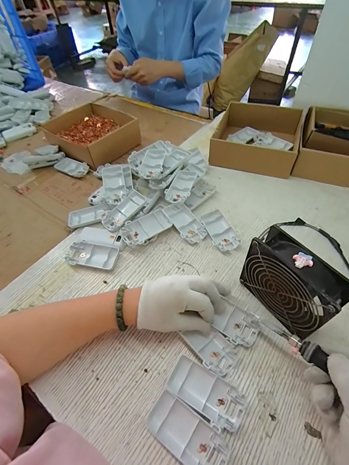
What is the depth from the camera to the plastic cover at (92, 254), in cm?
44.0
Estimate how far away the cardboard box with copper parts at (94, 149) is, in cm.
67.1
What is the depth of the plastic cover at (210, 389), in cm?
30.1
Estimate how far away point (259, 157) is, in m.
0.570
